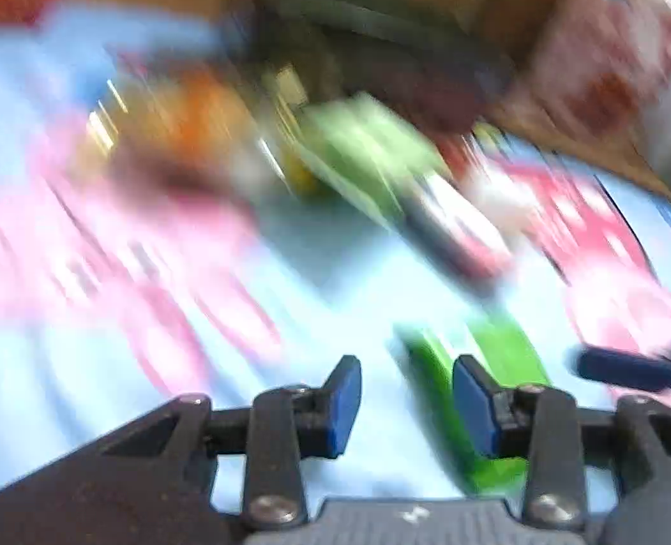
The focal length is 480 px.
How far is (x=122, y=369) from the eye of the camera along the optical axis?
17.2cm

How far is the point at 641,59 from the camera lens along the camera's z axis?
399mm

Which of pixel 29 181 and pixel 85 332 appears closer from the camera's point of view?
pixel 85 332

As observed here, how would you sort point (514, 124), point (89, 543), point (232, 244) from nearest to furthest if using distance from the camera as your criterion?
point (89, 543) → point (232, 244) → point (514, 124)

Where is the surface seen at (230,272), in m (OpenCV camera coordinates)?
(-0.050, 0.000, 0.221)

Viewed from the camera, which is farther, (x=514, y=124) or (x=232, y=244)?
(x=514, y=124)

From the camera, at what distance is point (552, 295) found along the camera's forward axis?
0.282 m

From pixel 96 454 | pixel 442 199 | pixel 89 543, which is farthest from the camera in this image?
pixel 442 199

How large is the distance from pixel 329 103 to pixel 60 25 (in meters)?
0.266

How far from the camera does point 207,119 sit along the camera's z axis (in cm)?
23.1

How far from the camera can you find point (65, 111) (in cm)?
25.4

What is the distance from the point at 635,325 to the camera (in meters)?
0.293

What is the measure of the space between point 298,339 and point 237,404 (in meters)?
0.044

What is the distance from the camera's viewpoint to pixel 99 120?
25.8cm

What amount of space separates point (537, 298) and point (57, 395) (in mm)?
265

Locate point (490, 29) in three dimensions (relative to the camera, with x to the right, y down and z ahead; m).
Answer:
(0.160, -0.266, 0.445)

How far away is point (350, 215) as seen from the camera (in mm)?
274

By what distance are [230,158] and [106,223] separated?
7.0cm

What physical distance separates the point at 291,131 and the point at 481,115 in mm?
160

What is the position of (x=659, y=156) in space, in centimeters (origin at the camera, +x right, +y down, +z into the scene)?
(49.3, -18.0, 59.0)

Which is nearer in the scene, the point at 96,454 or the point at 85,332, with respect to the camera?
the point at 96,454

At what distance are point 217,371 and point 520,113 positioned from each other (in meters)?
0.411

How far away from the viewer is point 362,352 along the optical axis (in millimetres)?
215
